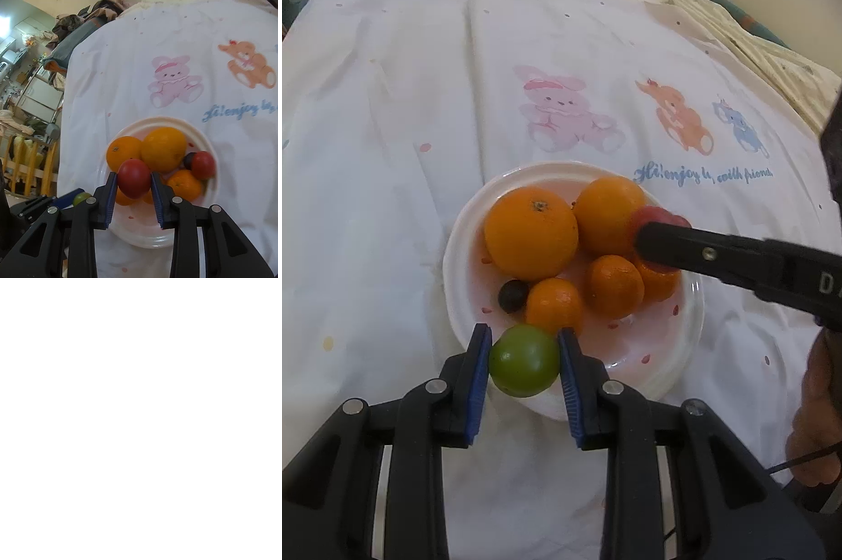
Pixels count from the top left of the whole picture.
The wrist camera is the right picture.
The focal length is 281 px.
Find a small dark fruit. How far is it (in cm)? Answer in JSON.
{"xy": [513, 294], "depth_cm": 17.8}
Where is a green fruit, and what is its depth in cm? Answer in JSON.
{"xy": [525, 361], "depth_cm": 10.4}
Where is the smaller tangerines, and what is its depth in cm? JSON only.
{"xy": [614, 286], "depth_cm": 17.1}
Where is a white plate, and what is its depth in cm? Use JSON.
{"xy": [680, 335], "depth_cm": 18.3}
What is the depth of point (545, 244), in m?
0.163
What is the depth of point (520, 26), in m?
0.320
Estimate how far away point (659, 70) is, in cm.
33.4
